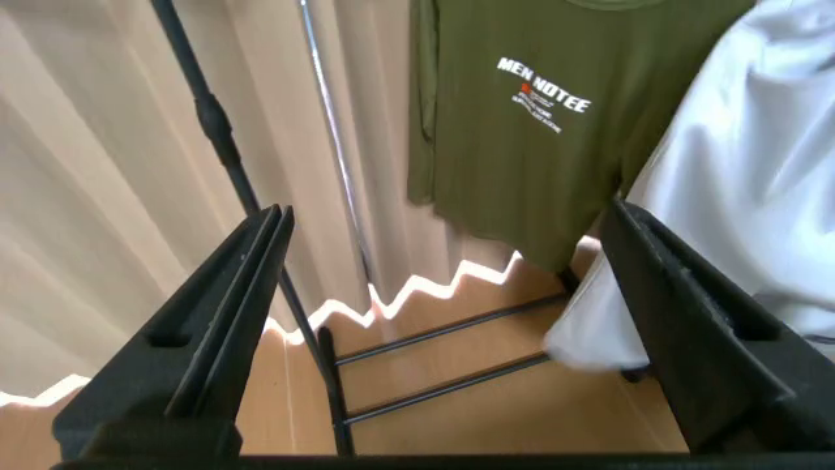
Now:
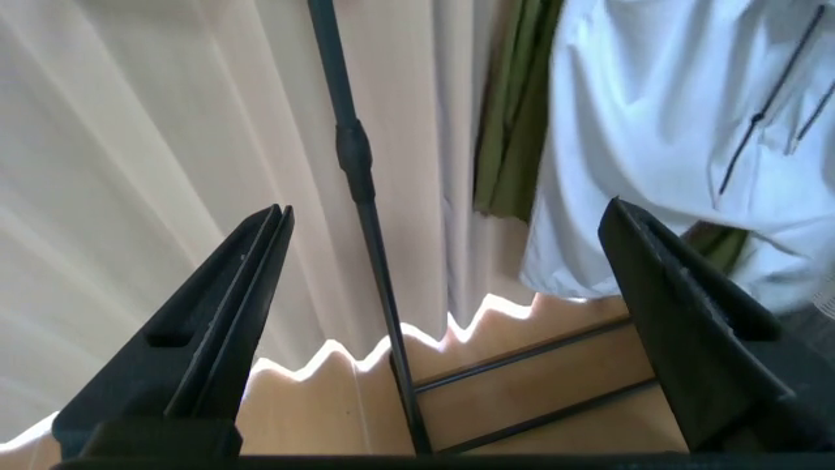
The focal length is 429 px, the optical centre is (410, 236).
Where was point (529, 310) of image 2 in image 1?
[451, 290]
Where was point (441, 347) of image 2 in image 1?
[366, 323]
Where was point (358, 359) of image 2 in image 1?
[289, 335]
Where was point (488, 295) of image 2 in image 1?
[413, 276]
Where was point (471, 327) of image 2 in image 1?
[395, 304]
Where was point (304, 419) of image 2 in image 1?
hidden
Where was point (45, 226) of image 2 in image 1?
out of view
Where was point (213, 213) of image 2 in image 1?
[132, 188]
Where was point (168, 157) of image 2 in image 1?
[85, 135]
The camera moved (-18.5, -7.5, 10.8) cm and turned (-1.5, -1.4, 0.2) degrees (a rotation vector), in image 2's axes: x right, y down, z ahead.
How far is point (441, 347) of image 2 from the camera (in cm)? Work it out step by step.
Same point in image 1: (366, 323)
Lens distortion: small
Without the rotation = (366, 323) rotated by (1.5, 1.4, -0.2) degrees = (377, 311)
Parallax in x = 377 − 441 = -64 px
Pixels from centre = 377 − 410 = -33 px
Depth = (focal length × move right − pixels from centre × move ahead) ÷ parallax = (429 × (-18.5) − (-33) × 10.8) ÷ (-64) = (-7936.5 − (-356.4)) ÷ (-64) = -7580.1 ÷ (-64) = 118.4 cm
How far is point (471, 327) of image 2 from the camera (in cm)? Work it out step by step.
Same point in image 1: (395, 304)
Lens distortion: small
Without the rotation = (395, 304) rotated by (1.5, 1.4, -0.2) degrees = (406, 293)
Parallax in x = 406 − 471 = -65 px
Pixels from centre = 406 − 410 = -4 px
Depth = (focal length × move right − pixels from centre × move ahead) ÷ parallax = (429 × (-18.5) − (-4) × 10.8) ÷ (-65) = (-7936.5 − (-43.2)) ÷ (-65) = -7893.3 ÷ (-65) = 121.4 cm
